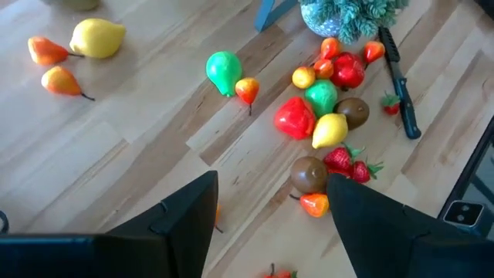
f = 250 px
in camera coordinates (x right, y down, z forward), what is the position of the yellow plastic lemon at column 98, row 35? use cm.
[-17.3, -12.2, 28.5]
